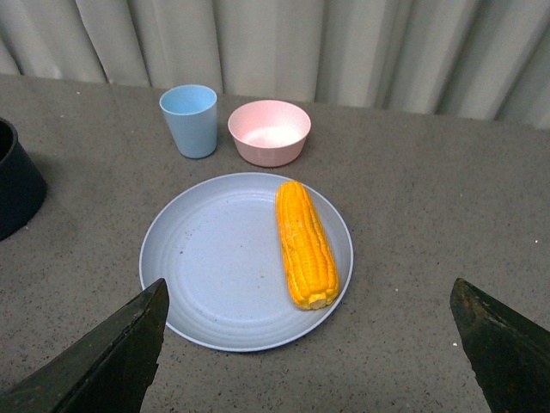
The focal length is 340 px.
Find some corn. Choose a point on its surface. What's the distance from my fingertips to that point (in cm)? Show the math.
Where the fingertips would meet: at (302, 287), depth ≈ 10.0 cm
Corn: at (310, 267), depth ≈ 32.4 cm
Ahead = object depth - fingertip depth = 32.4 - 10.0 = 22.4 cm
Right of the fingertips ≈ 2.5 cm
Down from the fingertips ≈ 3.1 cm
Distance = sqrt(ahead^2 + right^2 + down^2) = sqrt(22.4^2 + 2.5^2 + 3.1^2) = 22.8 cm
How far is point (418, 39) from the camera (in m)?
0.547
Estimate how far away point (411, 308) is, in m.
0.350
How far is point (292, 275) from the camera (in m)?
0.331
